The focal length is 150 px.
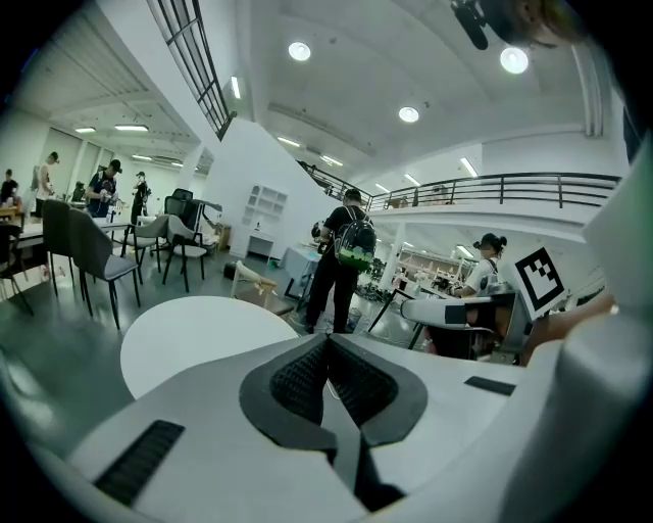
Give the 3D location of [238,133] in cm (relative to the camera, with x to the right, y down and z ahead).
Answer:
(-246.0, -353.4, 333.4)

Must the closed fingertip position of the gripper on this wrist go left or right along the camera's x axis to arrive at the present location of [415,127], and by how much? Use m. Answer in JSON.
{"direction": "right", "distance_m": 3.097}

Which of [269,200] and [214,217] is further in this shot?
[269,200]

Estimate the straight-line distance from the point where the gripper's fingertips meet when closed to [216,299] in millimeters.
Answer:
626

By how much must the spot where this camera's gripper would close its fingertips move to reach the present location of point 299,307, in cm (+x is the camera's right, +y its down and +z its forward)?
(-36.0, 64.7, 195.4)

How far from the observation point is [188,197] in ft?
6.17

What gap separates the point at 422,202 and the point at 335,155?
5664 mm

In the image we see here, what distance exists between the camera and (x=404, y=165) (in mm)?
5957

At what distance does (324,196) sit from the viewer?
4636 mm

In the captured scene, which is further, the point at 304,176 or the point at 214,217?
the point at 304,176

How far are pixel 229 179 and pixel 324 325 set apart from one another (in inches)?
168.48

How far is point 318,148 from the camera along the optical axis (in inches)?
295.19

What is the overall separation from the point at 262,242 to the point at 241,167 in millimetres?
2212

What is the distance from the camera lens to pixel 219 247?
3465mm

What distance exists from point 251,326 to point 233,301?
0.533ft

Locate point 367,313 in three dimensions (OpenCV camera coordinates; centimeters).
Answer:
(84.4, 109.4, 287.5)

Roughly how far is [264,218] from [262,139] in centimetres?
232.2

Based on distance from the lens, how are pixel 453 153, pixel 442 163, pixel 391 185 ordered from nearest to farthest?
pixel 453 153
pixel 442 163
pixel 391 185

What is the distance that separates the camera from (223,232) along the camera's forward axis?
133.95 inches

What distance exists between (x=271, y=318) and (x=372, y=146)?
791.0 centimetres

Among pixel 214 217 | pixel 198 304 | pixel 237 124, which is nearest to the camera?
pixel 198 304

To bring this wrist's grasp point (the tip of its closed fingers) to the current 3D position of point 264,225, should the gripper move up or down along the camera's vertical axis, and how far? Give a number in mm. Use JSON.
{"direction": "up", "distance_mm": 943}

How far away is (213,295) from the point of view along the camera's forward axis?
1.66 metres

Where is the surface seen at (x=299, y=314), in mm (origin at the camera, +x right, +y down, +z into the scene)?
(-342, 764, 1994)

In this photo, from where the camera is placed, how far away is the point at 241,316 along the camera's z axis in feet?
1.69

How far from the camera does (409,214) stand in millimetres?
4401

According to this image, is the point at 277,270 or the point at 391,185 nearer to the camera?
the point at 277,270
